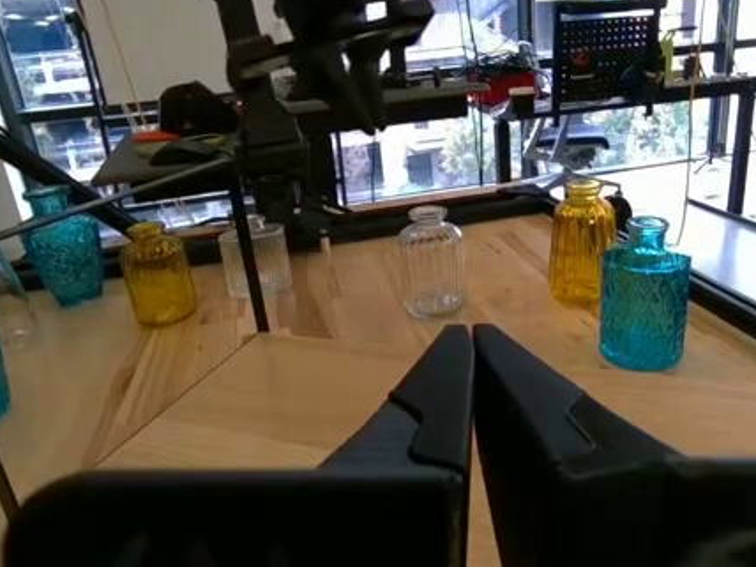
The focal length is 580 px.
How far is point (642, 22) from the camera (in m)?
2.368
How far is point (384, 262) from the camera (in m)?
0.691
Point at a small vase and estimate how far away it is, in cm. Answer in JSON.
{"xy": [62, 242], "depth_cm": 61.6}
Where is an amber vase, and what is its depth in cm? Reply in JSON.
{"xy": [585, 232], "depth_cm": 53.2}
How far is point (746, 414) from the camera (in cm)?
30.8
